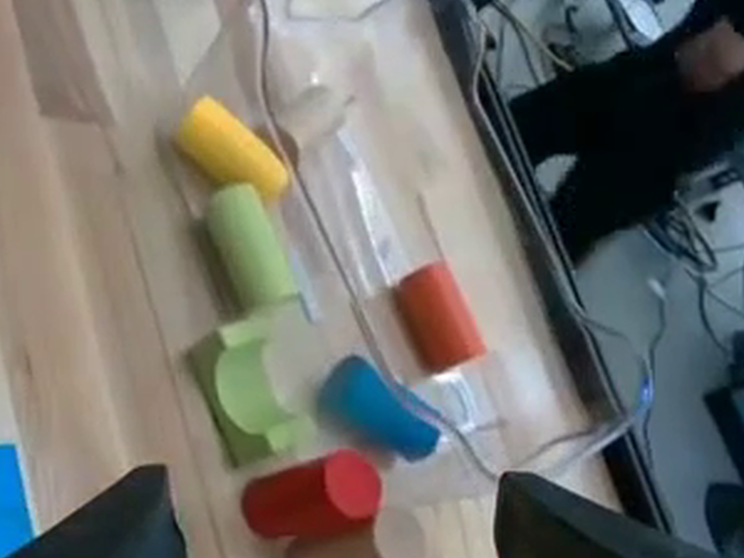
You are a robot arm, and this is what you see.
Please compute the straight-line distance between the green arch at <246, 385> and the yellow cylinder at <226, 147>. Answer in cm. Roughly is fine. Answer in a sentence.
A straight line from the green arch to the yellow cylinder at <226, 147> would be 12 centimetres long.

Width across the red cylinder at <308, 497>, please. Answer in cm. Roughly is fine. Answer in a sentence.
The real-world width of the red cylinder at <308, 497> is close to 4 centimetres.

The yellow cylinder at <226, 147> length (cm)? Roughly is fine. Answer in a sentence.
Along its longest axis, the yellow cylinder at <226, 147> measures 6 centimetres.

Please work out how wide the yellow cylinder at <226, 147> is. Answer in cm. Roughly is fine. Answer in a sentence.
Edge to edge, the yellow cylinder at <226, 147> spans 3 centimetres.

